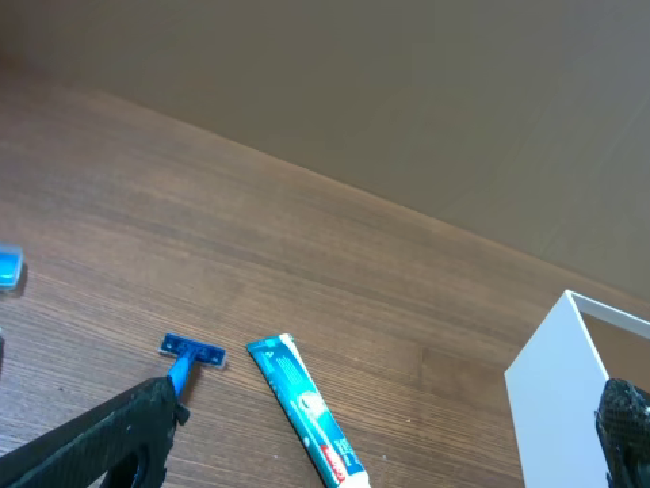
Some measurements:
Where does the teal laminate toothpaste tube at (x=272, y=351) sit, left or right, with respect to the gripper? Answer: left
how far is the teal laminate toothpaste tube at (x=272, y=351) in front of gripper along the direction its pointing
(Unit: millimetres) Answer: 172
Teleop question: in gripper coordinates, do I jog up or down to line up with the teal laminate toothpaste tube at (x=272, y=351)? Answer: down
